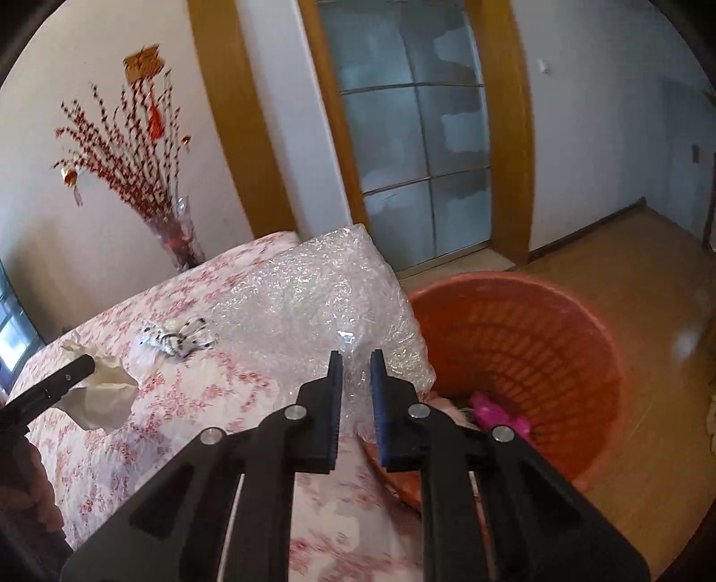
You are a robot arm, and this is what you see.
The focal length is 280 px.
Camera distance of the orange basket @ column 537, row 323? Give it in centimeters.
29.8 centimeters
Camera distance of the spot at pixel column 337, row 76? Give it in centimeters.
95.0 centimeters
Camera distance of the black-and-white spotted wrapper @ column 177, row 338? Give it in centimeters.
29.1 centimeters
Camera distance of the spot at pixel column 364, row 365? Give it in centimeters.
12.5 centimeters
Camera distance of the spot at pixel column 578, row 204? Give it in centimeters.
141.7 centimeters
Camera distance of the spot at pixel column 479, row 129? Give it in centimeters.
125.9 centimeters
